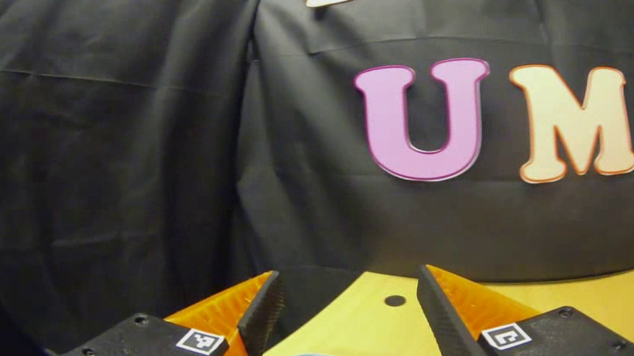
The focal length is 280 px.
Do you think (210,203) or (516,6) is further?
(210,203)

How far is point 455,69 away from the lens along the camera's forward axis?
49.6 cm

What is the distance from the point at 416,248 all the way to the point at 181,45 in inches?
33.54

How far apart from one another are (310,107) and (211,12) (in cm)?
45.5

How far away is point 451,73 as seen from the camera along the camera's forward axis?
0.503 m

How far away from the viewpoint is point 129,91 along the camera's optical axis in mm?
492

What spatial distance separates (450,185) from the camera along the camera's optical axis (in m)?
0.558

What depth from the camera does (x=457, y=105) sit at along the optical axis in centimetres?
50.9

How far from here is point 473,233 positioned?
553mm

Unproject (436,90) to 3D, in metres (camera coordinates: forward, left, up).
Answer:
(0.533, -0.262, 0.218)

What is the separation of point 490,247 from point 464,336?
598mm

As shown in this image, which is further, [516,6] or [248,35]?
[248,35]

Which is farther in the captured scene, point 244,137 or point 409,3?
point 244,137

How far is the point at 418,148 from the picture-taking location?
58.3cm

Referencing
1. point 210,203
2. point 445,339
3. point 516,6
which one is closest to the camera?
point 445,339

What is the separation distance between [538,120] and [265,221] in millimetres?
775

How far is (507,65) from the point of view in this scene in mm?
443

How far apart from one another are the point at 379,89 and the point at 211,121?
457 mm

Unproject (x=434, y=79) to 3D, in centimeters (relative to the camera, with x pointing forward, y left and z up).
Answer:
(53.0, -25.9, 24.8)

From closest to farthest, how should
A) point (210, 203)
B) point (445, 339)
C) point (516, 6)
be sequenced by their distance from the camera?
point (445, 339), point (516, 6), point (210, 203)

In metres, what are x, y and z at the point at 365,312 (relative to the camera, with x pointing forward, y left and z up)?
(0.547, -0.099, -0.350)

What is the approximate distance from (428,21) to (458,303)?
67.2 cm

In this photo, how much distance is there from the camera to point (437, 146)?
0.560 meters
